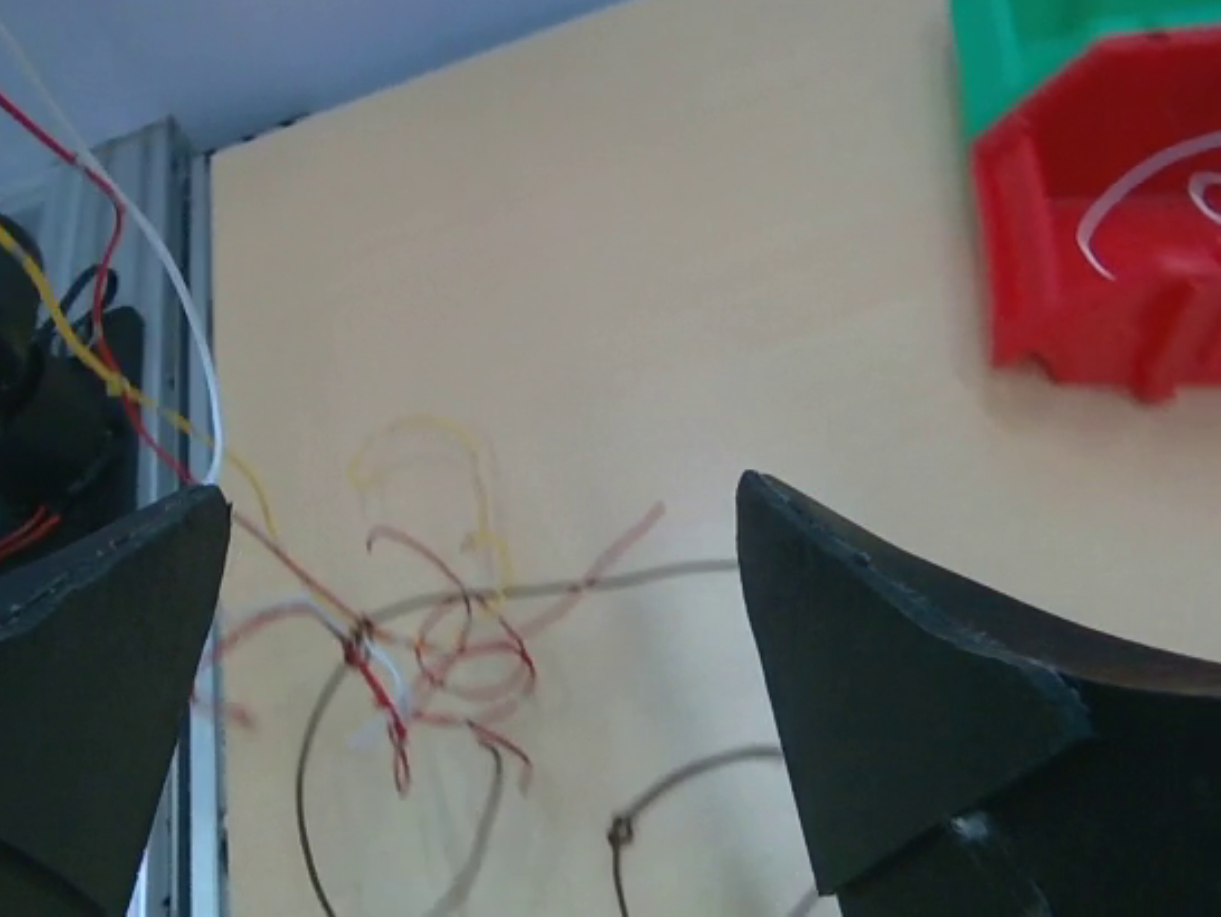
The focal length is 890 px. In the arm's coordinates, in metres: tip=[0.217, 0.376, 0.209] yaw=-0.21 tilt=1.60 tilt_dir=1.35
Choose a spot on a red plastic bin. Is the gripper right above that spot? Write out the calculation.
Red plastic bin: pixel (1103, 162)
Going straight down, the gripper lands at: (622, 815)
Offset right in the picture ≈ 0.228 m
Offset up in the picture ≈ 0.225 m
Picture right, in the arm's axes = (cos(yaw), sin(yaw)) = (cos(-0.21), sin(-0.21)) = (0.978, -0.208)
Picture up, in the arm's axes = (-sin(yaw), cos(yaw)) = (0.208, 0.978)
Move = offset right × picture right + offset up × picture up = 0.228 × (0.978, -0.208) + 0.225 × (0.208, 0.978) = (0.270, 0.173) m
New position = tip + move = (0.217, 0.376) + (0.270, 0.173) = (0.487, 0.549) m
Distance to move = √(0.270² + 0.173²) = 0.321 m
Lined up (within 0.02 m)? 0.321 ≥ 0.02, so no
